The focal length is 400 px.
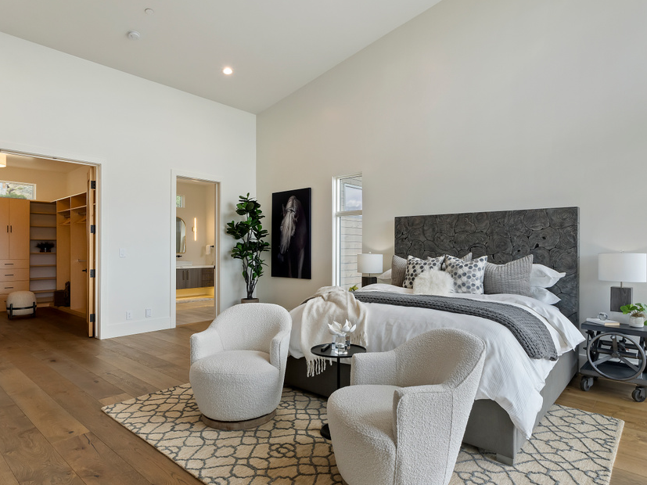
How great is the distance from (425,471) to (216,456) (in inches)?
46.9

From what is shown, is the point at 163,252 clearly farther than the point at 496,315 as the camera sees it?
Yes

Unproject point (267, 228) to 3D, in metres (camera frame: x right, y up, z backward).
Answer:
(-0.98, 0.24, -7.03)

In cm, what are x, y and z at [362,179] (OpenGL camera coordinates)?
(56, 89, -565)

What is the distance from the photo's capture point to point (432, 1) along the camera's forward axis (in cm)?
487

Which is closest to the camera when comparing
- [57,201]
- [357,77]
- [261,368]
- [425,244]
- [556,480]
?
[556,480]

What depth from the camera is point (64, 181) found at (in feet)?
28.7

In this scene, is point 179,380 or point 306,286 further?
point 306,286

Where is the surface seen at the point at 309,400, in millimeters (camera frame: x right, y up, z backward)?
(-107, -1226, -3084)

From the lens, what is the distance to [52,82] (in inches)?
194

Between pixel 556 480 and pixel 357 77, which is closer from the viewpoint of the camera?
pixel 556 480

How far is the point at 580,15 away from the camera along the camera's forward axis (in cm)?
384

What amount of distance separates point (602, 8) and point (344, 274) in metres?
4.19

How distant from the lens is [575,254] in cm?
382

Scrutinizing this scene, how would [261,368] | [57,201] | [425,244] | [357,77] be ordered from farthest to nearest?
[57,201]
[357,77]
[425,244]
[261,368]

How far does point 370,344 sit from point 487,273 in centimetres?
175

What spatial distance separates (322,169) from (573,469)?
4874mm

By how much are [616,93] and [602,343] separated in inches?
90.7

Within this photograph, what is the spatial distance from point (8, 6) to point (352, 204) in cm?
443

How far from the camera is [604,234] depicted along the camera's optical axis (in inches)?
147

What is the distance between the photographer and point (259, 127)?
7.21 metres

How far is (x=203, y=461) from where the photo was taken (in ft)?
7.22

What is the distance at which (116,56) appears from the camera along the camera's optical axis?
516 cm
